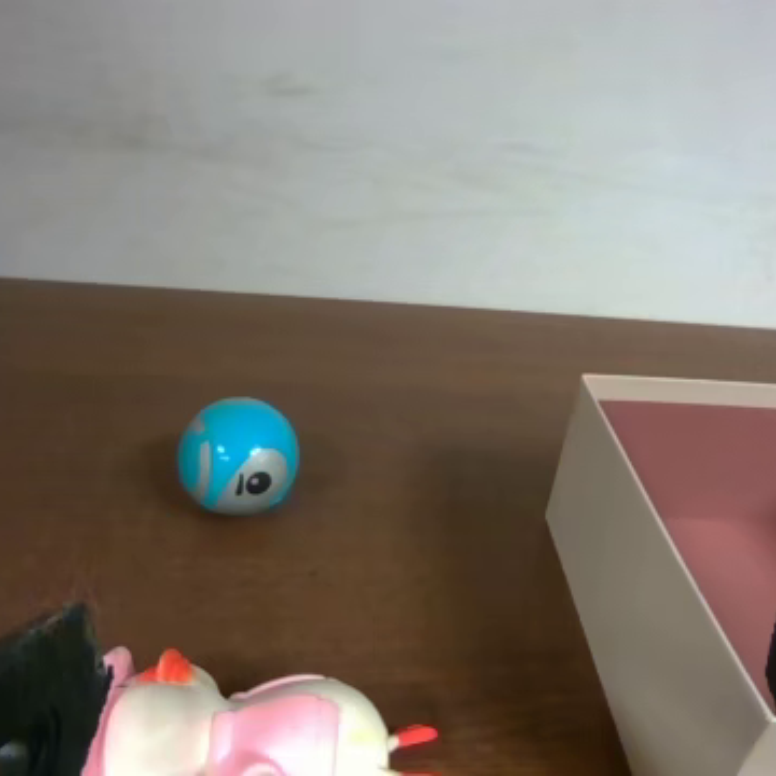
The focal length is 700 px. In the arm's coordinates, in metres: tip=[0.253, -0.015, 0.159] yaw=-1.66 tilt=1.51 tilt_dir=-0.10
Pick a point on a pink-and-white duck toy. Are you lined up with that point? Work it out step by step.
Pink-and-white duck toy: at (259, 723)
Where the gripper would land, going straight down: below the image
Offset right in the image ~ -0.040 m
Offset up in the image ~ 0.068 m
Image right, in the arm's axes = (cos(yaw), sin(yaw)) = (cos(-1.66), sin(-1.66)) = (-0.089, -0.996)
Image up, in the arm's axes = (-sin(yaw), cos(yaw)) = (0.996, -0.089)
Move = offset right * image right + offset up * image up = -0.040 * (-0.089, -0.996) + 0.068 * (0.996, -0.089) = (0.071, 0.034) m
New position = tip + move = (0.253, -0.015) + (0.071, 0.034) = (0.324, 0.019) m
Length of the move = sqrt(0.071**2 + 0.034**2) = 0.079 m
Lined up (within 0.02 m)? 0.079 >= 0.02, so no
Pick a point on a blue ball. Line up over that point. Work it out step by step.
Blue ball: at (238, 458)
Where the gripper would land, going straight down: below the image
Offset right in the image ~ -0.081 m
Offset up in the image ~ 0.206 m
Image right, in the arm's axes = (cos(yaw), sin(yaw)) = (cos(-1.66), sin(-1.66)) = (-0.089, -0.996)
Image up, in the arm's axes = (-sin(yaw), cos(yaw)) = (0.996, -0.089)
Move = offset right * image right + offset up * image up = -0.081 * (-0.089, -0.996) + 0.206 * (0.996, -0.089) = (0.212, 0.062) m
New position = tip + move = (0.253, -0.015) + (0.212, 0.062) = (0.465, 0.047) m
Length of the move = sqrt(0.212**2 + 0.062**2) = 0.221 m
Lined up to begin with (within 0.02 m)? 0.221 >= 0.02, so no
